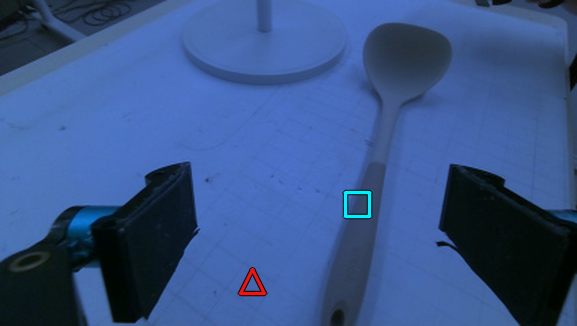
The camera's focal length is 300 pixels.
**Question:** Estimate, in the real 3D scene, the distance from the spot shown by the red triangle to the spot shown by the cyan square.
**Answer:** 91 millimeters

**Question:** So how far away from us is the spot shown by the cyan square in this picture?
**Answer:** 217 millimeters

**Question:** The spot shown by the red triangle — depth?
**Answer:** 191 millimeters

